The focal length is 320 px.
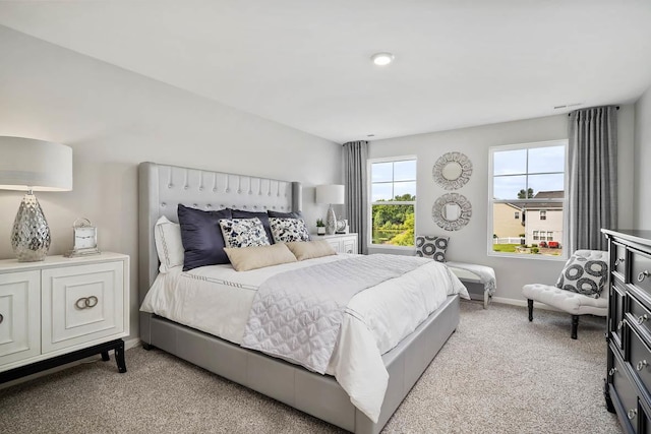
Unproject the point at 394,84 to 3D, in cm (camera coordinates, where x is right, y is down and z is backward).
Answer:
(65, -126, -304)

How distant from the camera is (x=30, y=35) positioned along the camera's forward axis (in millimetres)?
2273

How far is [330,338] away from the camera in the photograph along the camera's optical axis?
166 centimetres

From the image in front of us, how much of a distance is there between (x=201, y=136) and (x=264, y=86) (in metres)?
0.88

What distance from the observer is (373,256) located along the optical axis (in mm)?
3207

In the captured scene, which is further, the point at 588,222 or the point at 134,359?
the point at 588,222

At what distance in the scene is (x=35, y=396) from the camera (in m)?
2.06

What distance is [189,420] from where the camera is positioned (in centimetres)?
183

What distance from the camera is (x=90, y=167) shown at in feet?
8.44

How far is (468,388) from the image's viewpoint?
85.7 inches

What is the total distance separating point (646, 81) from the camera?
2.94m

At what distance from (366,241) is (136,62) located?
13.2 ft

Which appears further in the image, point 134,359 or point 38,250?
point 134,359

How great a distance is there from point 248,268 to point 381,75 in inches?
79.6

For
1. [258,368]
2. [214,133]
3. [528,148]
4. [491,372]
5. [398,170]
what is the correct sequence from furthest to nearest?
1. [398,170]
2. [528,148]
3. [214,133]
4. [491,372]
5. [258,368]

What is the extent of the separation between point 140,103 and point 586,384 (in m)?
4.19

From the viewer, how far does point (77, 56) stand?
2.51m

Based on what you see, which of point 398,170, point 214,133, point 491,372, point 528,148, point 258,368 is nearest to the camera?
point 258,368

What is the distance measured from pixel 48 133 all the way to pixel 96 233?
806 mm

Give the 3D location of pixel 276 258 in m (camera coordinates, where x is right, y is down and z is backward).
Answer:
(-0.42, 0.36, -2.74)

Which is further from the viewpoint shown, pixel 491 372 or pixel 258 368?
pixel 491 372

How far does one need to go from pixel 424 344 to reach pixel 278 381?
1.06 m

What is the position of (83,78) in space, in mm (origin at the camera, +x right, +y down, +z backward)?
(-1929, -1105, -2549)
